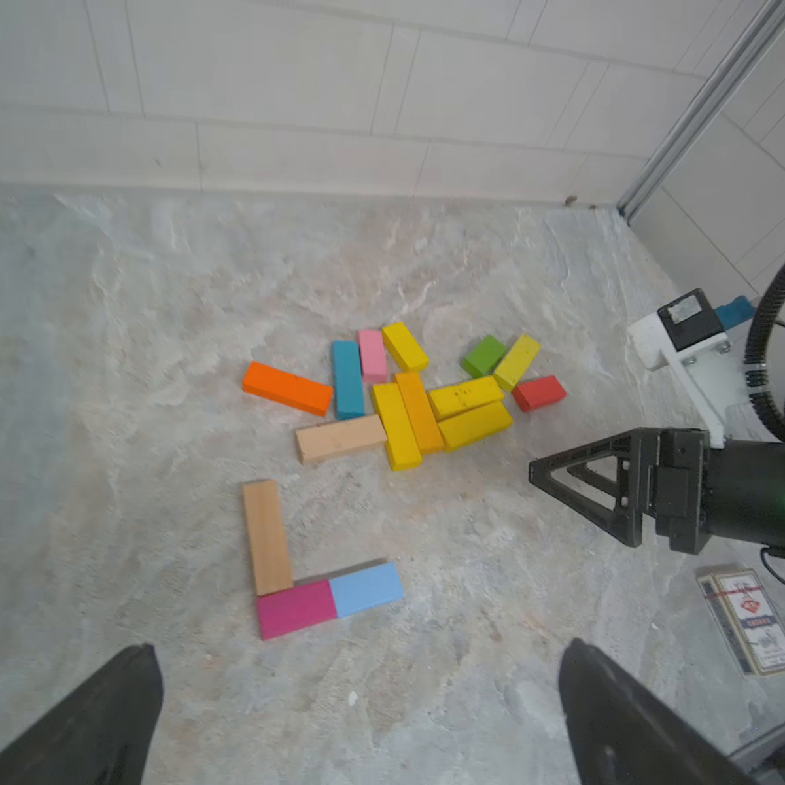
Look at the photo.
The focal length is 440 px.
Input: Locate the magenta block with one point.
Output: [294, 609]
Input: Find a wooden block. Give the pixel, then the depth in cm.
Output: [267, 537], 35.8 cm
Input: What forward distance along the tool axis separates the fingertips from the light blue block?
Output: 19.6 cm
